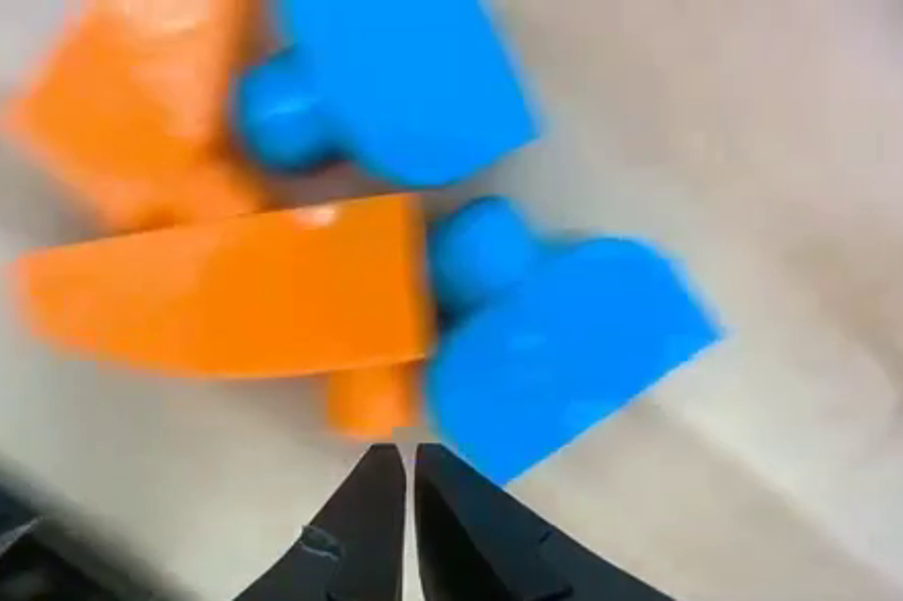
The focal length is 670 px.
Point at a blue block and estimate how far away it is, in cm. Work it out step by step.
Position in the image: (388, 91)
Edge pixels: (237, 94), (524, 94)
Span in pixels = 524 - 237 = 287 px
True span ≈ 6.3 cm
Depth = focal length * true span / span in pixels = 670 * 6.3 / 287 = 14.7 cm
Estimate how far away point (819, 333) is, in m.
0.176
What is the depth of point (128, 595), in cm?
19.2
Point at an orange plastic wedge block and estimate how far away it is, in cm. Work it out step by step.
Position in the image: (120, 111)
Edge pixels: (4, 119), (226, 110)
Span in pixels = sqrt((226 - 4)^2 + (119 - 110)^2) = 222 px
True span ≈ 5.1 cm
Depth = focal length * true span / span in pixels = 670 * 5.1 / 222 = 15.4 cm
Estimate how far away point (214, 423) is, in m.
0.195
